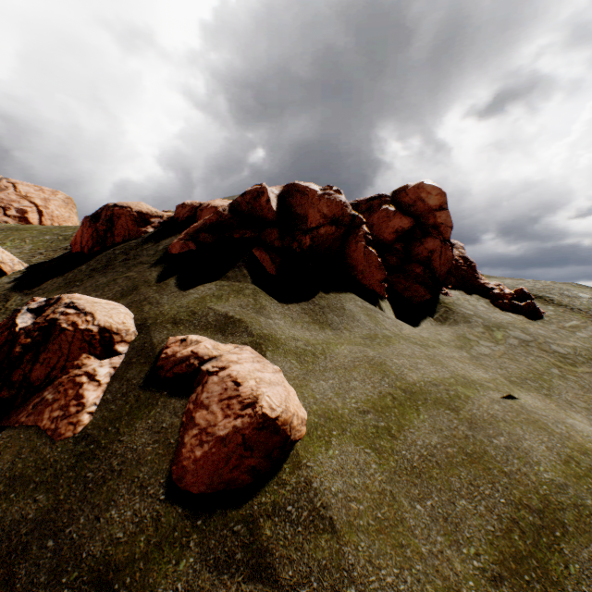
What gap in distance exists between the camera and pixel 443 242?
72.8ft

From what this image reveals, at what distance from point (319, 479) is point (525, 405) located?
26.9 ft

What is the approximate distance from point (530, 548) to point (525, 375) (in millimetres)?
9136

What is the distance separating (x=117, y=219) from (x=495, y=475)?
75.8ft

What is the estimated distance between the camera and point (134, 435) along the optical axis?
21.8 feet

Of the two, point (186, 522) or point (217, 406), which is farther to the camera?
point (217, 406)

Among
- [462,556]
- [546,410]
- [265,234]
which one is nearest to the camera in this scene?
[462,556]

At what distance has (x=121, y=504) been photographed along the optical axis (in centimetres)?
544

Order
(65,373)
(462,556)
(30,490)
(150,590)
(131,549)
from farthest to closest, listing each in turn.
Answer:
1. (65,373)
2. (30,490)
3. (462,556)
4. (131,549)
5. (150,590)

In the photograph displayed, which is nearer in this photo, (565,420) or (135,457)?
(135,457)

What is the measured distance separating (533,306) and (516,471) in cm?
1762

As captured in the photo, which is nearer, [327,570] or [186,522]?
[327,570]

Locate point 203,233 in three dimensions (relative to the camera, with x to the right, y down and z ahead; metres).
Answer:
(-4.58, -3.11, 14.73)

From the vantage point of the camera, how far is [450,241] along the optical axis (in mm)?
23438

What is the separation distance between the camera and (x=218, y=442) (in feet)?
19.1

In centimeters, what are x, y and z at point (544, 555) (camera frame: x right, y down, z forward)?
(455, 476, 543)

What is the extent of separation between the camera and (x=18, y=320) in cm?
951

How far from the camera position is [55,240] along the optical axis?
90.2 ft

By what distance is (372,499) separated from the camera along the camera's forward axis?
18.5 ft

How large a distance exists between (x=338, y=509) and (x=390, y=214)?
66.9 feet

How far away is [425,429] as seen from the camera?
7.38 meters

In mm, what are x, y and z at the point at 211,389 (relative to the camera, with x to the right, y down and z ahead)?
(-2012, 2231, 7035)

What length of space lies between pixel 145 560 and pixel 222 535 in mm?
1218
